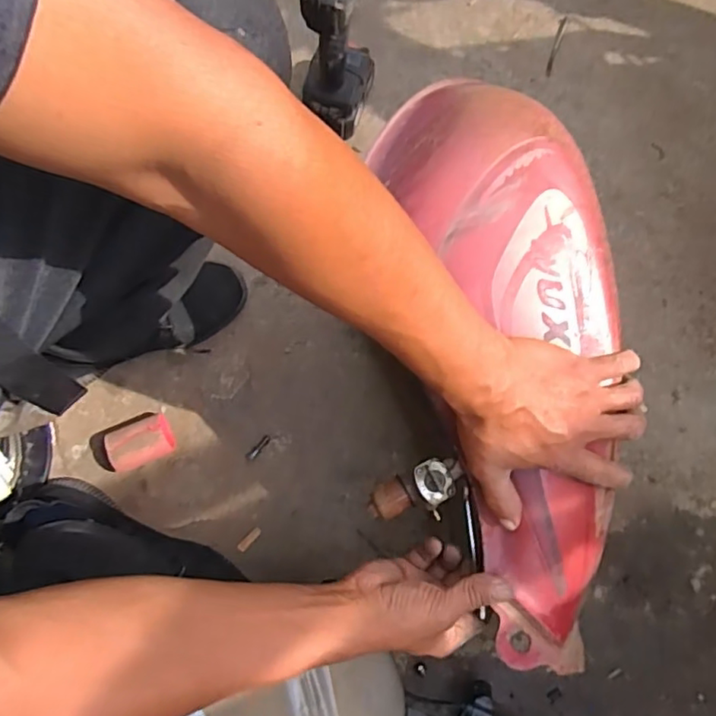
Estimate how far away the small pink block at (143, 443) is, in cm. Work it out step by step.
Endpoints: (105, 458), (172, 429)
Physical size ≈ 8.5 cm
Size in pixels = √((172 - 105)² + (458 - 429)²) = 73 px
Focal length ≈ 570 px
Distance = focal length · physical size / size in pixels = 570 · 8.5 / 73 = 66.4 cm
